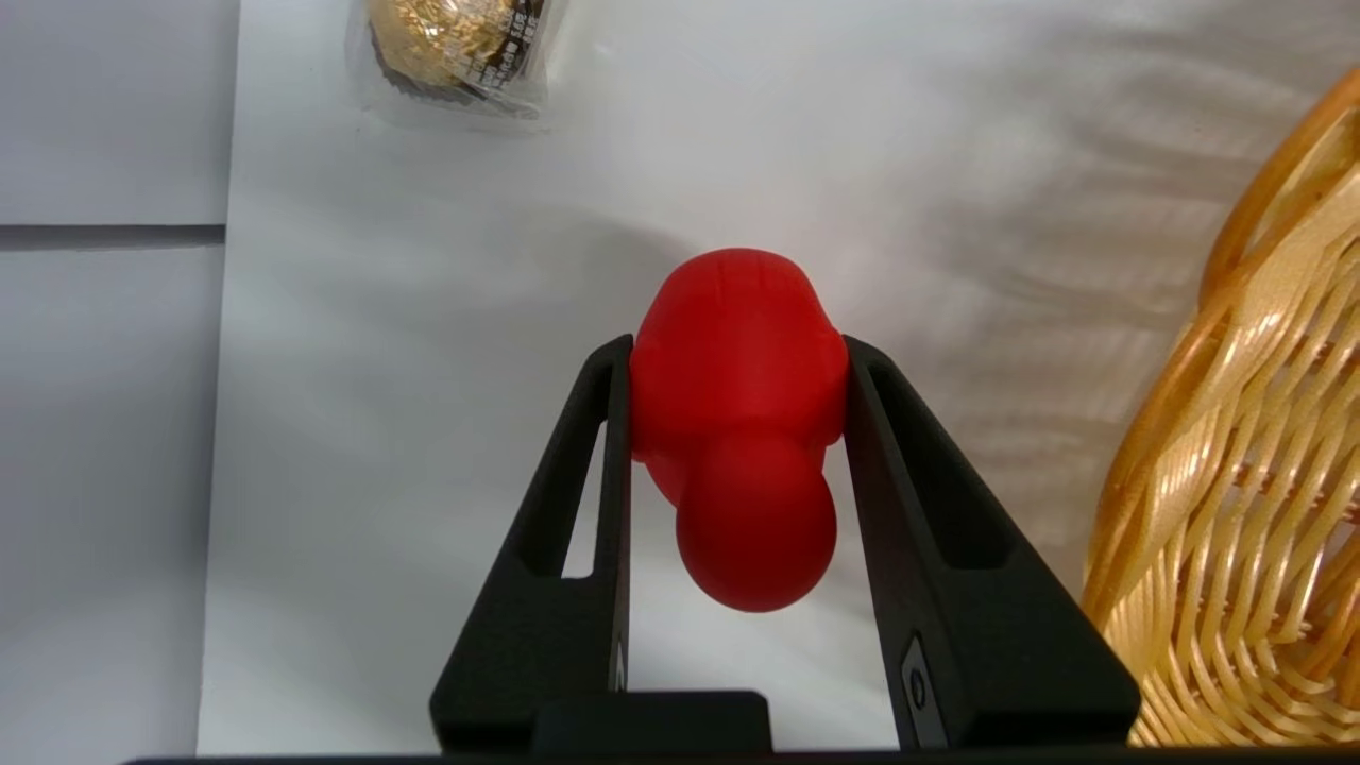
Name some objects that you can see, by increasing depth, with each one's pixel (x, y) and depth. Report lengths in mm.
- wicker basket: [1223, 567]; 126 mm
- wrapped chocolate candy: [485, 56]; 143 mm

